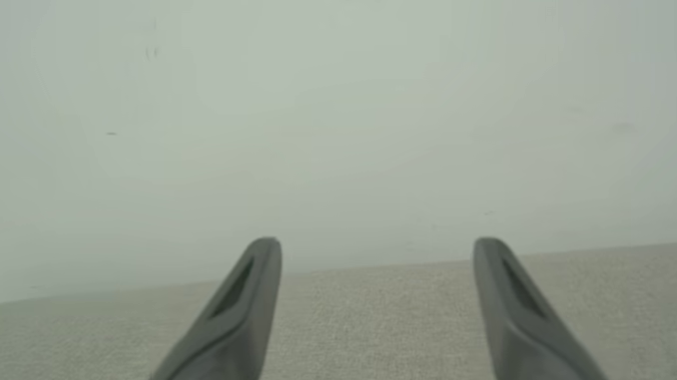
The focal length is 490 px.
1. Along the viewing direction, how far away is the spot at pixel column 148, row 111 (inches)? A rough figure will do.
26
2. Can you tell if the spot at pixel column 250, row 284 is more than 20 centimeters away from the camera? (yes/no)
no
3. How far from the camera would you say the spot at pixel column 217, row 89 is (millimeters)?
634
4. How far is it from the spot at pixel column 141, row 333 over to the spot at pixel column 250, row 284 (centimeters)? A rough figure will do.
42
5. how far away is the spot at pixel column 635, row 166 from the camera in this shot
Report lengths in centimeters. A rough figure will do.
54
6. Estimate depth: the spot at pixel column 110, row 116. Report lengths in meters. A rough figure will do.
0.68
